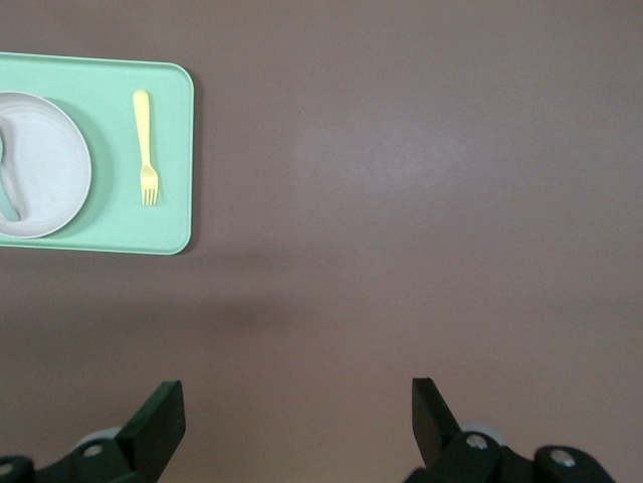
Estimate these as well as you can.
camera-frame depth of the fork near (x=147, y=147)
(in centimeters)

54.2

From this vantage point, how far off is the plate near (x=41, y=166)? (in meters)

0.545

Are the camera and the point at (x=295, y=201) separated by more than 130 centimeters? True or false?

False.

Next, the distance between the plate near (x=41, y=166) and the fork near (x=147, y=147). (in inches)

6.0

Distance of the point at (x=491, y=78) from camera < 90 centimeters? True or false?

True.

